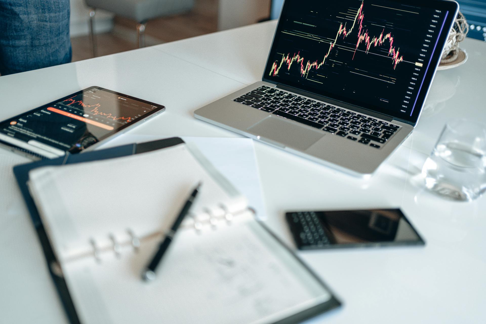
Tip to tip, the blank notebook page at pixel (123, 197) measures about 20.7 cm.
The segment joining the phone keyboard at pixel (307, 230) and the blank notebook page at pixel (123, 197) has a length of 20.4 cm.
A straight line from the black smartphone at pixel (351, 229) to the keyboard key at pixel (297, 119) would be 27.4 cm long.
